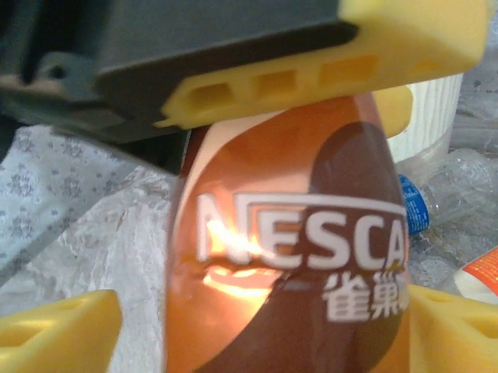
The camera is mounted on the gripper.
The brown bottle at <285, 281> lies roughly 35 millimeters from the fingertips.
